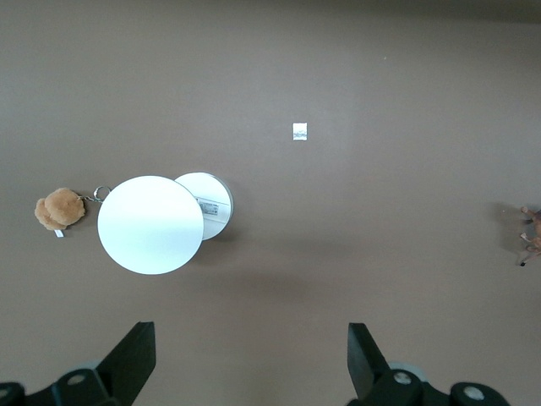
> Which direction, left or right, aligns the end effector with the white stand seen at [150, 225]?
left
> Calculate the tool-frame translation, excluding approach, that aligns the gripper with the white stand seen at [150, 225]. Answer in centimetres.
left 13.1 / up 2.2
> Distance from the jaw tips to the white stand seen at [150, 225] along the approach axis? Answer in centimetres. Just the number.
21.4
